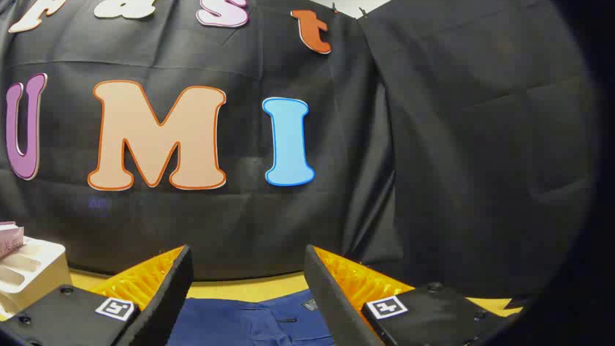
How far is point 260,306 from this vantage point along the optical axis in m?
0.407

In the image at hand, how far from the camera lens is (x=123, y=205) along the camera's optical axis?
1.449ft

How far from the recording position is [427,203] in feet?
2.603

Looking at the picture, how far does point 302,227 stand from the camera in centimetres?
75.1

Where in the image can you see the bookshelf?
[23,273]

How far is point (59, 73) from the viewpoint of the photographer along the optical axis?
29.1 centimetres

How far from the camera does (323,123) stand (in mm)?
847

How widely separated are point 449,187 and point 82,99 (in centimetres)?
117.0

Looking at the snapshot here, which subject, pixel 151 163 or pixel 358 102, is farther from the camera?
pixel 358 102

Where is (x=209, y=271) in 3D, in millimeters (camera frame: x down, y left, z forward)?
(336, 263, 583)

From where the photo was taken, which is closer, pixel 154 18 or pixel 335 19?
pixel 154 18

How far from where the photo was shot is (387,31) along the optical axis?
0.865 m

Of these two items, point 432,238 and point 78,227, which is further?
point 432,238

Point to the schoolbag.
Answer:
(253, 336)

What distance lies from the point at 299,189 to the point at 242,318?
0.482 meters

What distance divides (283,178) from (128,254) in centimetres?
52.3

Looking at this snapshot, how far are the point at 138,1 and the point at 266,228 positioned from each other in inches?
37.26

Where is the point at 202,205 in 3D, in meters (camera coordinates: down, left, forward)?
(0.102, 0.271, 0.567)

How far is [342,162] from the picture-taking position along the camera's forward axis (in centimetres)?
84.2

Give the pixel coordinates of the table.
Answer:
[238,289]
